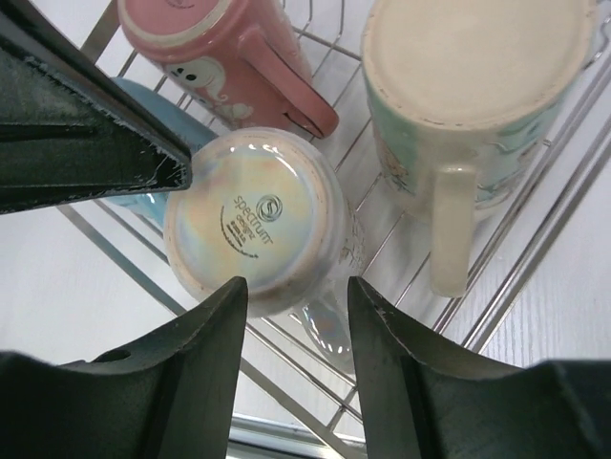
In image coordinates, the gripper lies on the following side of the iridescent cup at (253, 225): right.
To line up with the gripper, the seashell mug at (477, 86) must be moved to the left in this image.
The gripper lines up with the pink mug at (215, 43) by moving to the left.
